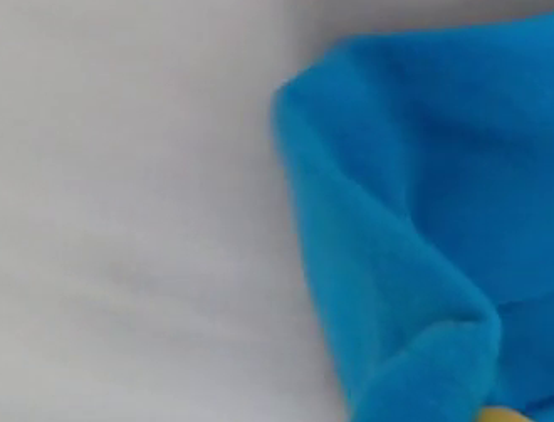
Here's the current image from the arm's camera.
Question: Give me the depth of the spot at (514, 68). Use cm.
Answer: ~22.7 centimetres.

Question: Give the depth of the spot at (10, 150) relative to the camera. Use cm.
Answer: ~22.8 centimetres.

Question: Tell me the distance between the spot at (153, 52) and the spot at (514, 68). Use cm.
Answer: ~12.1 centimetres.

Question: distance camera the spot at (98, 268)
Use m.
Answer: ~0.243 metres.

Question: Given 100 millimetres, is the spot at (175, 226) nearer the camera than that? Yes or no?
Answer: No.

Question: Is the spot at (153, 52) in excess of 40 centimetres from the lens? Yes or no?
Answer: No.

